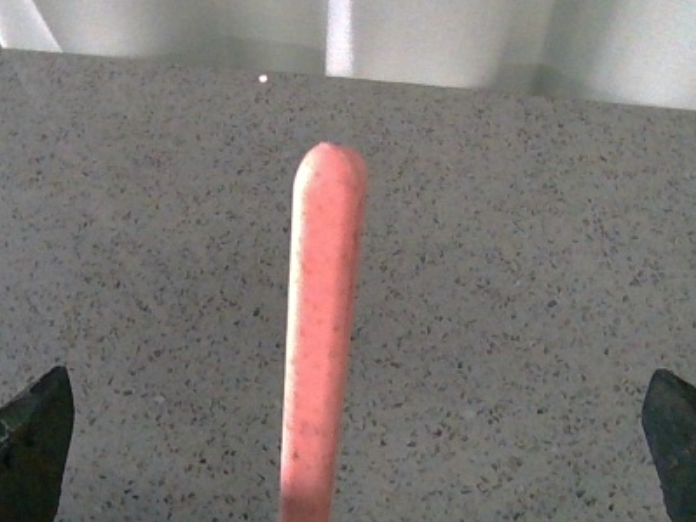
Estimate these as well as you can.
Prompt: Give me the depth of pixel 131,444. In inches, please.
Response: 10.3 in

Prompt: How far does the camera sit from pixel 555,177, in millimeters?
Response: 330 mm

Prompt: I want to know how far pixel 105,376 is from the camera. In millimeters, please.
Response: 278 mm

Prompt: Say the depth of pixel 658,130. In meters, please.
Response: 0.345 m

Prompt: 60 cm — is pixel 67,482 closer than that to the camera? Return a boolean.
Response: true

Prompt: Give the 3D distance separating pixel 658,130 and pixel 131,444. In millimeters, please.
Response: 280 mm

